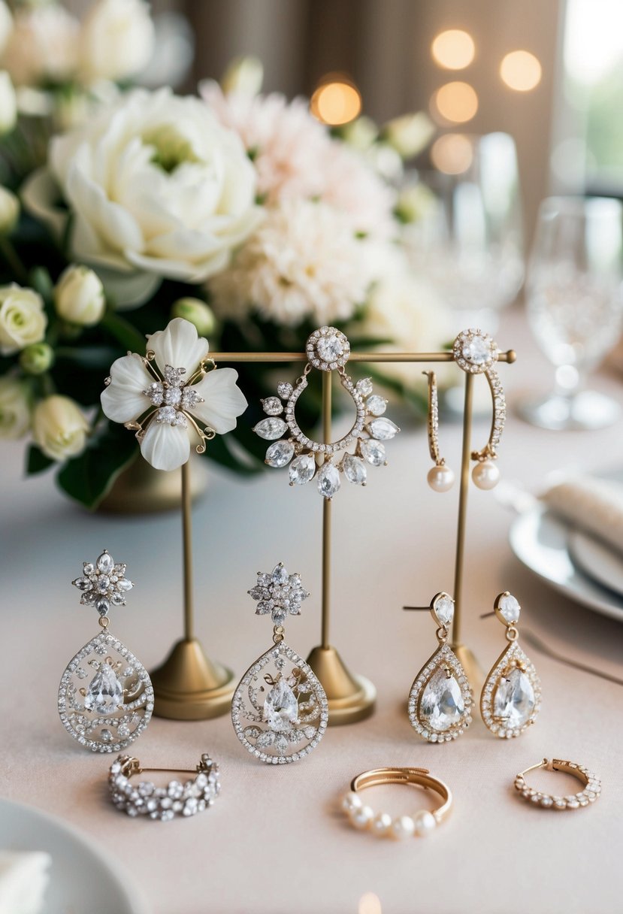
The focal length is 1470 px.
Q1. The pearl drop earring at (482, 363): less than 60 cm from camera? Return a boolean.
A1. true

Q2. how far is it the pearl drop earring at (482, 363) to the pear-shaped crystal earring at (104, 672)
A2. Estimated: 14.2 cm.

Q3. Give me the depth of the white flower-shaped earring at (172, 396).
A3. It's about 41.4 cm away.

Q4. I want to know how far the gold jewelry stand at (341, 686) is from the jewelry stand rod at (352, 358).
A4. It comes to 10.3 cm.

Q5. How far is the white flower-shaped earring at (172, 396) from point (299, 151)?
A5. 19.6 cm

